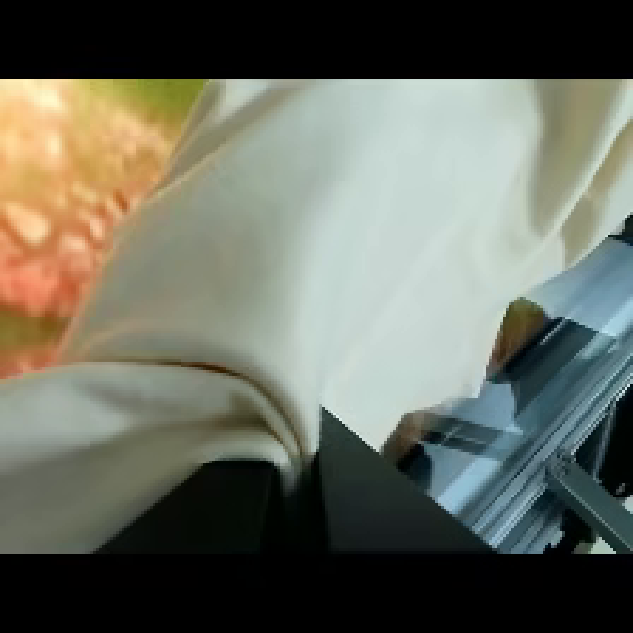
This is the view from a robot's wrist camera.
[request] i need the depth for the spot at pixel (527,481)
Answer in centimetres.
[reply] about 58.4 cm
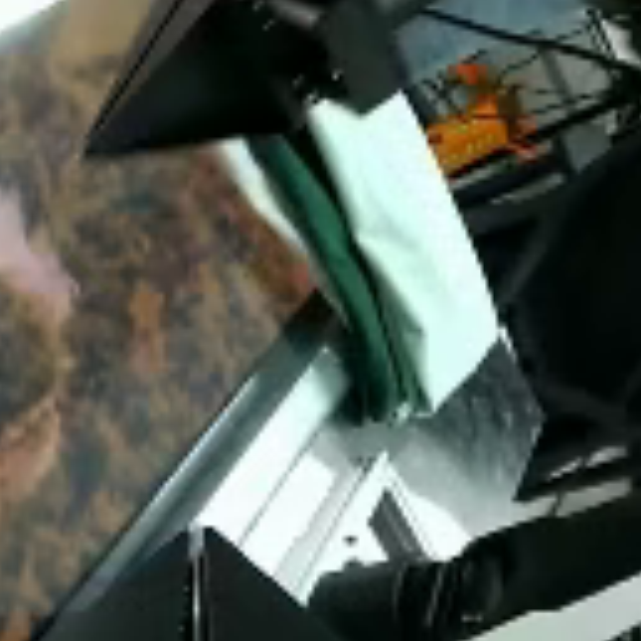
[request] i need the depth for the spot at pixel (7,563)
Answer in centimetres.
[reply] about 64.4 cm
